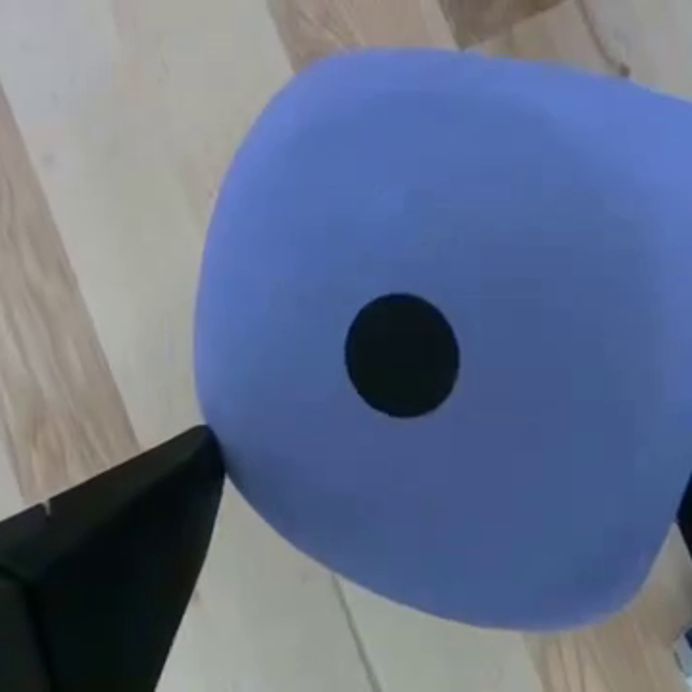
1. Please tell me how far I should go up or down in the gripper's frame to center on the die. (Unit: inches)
up by 1.1 in
